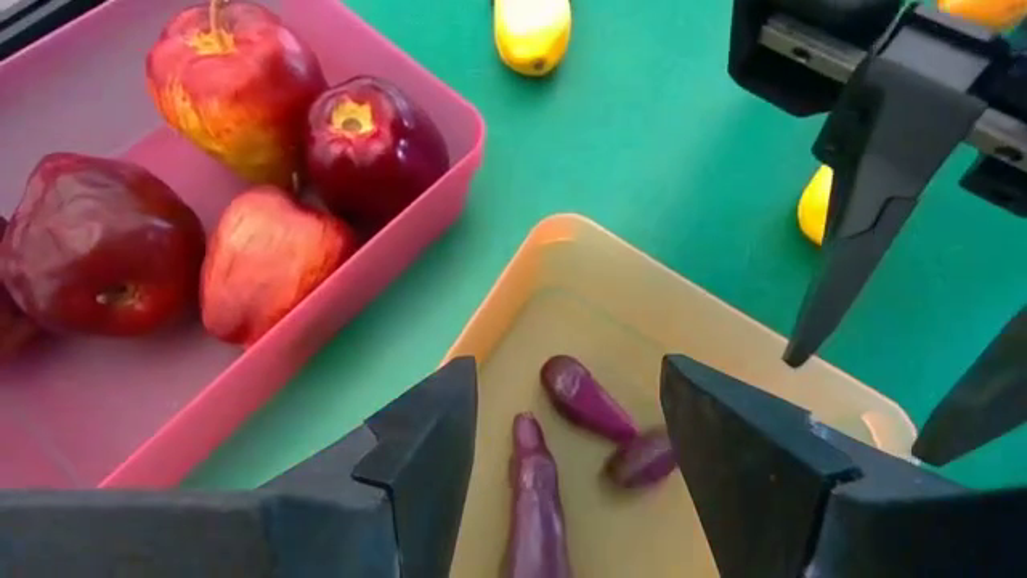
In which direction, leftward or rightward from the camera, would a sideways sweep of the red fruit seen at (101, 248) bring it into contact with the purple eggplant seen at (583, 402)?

rightward

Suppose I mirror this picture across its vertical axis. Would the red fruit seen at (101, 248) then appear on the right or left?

right

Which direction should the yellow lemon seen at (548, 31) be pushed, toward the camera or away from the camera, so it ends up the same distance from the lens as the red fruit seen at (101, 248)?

toward the camera

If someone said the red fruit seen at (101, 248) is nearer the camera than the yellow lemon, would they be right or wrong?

right

